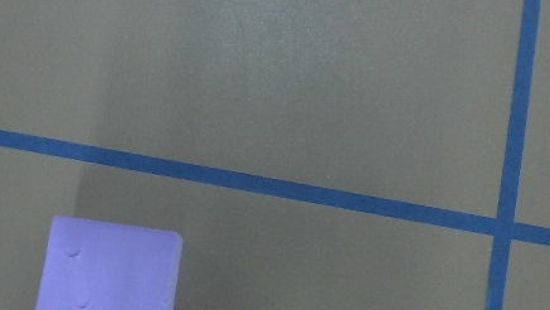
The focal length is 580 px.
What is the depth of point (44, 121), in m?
0.356
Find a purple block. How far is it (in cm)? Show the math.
Pixel: (107, 292)
Edges: (42, 278), (174, 298)
Size in pixels = √((174 − 42)² + (298 − 278)²) = 134 px
Actual size ≈ 6.6 cm
Depth = focal length × actual size / size in pixels = 580 × 6.6 / 134 = 28.6 cm
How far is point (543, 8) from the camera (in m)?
0.371
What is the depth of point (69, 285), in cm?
28.6
